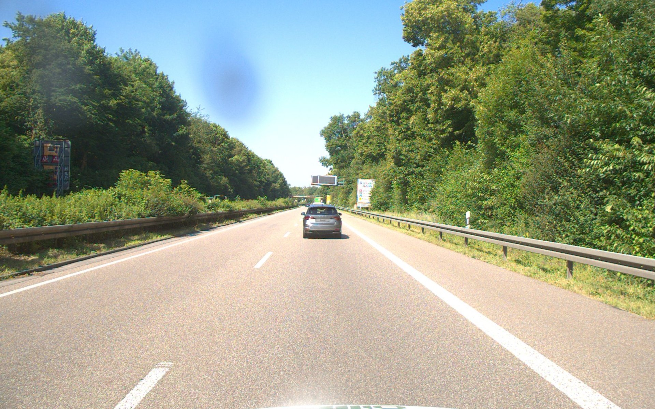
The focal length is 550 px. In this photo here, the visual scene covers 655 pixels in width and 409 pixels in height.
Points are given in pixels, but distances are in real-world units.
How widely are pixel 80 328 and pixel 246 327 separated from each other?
1994mm

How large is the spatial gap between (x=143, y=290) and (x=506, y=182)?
1626 cm

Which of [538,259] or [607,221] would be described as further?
[538,259]

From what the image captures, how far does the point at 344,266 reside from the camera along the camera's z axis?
13.9 meters

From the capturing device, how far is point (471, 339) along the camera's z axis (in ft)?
21.2

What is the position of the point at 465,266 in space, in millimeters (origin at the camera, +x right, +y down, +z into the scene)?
(3413, 1587, 14139)

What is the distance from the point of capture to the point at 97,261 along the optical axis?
14.1 meters

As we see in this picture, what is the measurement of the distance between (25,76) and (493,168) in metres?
47.6

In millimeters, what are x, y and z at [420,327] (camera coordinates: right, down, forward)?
(1125, 1535, 7051)

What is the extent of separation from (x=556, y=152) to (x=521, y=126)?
7.35m

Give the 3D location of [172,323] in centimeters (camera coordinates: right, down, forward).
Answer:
(-206, 149, 706)

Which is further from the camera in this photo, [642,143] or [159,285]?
[642,143]

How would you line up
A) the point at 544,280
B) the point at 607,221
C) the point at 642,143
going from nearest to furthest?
the point at 544,280
the point at 642,143
the point at 607,221

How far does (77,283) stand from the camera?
10297 mm

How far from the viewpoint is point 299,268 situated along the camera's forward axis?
1314 cm

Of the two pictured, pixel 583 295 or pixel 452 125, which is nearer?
pixel 583 295

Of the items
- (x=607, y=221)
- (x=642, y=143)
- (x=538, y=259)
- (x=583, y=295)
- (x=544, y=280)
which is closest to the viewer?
(x=583, y=295)

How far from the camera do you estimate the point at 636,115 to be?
44.7 feet

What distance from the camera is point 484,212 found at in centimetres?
2454

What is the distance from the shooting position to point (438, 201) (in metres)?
32.7

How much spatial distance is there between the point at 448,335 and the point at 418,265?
7.75 m

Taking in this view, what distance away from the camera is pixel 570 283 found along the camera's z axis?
10773 mm

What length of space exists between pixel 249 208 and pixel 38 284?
46.6 metres
